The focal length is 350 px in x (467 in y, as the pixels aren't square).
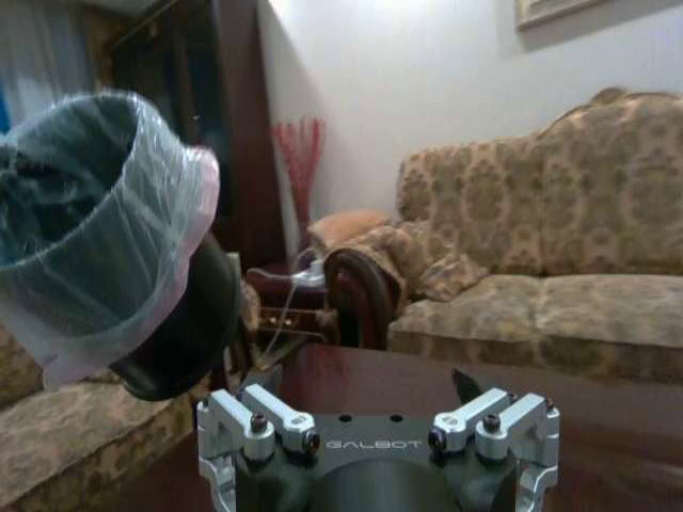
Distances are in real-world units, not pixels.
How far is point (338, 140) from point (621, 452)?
7.483 feet

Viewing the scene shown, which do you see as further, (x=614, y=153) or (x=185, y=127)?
(x=185, y=127)

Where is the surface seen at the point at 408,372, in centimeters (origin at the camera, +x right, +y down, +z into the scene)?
(16.5, 22.0, 91.3)

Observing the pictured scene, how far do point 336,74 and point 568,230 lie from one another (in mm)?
1701

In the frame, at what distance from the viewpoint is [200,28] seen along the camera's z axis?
2.56 m

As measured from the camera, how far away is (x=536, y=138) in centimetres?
172.1

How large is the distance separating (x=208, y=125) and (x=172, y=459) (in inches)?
92.82

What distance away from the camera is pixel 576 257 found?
1.57 meters

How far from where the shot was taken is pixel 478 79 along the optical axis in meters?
2.03

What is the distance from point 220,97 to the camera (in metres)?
2.56

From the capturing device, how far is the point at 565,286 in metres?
1.44

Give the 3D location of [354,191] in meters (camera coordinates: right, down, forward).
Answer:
(0.070, -0.390, 2.579)

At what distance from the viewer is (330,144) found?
2634mm

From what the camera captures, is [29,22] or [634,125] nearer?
[634,125]

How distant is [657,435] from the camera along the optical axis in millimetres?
583

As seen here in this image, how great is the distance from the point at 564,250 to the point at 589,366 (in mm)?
653

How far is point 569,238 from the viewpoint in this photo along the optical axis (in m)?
1.59

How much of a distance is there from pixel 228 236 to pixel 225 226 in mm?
66

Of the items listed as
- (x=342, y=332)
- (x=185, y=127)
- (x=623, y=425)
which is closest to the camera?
(x=623, y=425)

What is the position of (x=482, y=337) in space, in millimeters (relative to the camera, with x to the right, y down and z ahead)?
(500, 207, 1258)

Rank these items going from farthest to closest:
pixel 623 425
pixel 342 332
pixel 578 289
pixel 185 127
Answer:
pixel 185 127
pixel 342 332
pixel 578 289
pixel 623 425

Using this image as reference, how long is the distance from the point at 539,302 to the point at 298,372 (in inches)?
39.09

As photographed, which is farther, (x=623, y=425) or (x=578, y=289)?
(x=578, y=289)
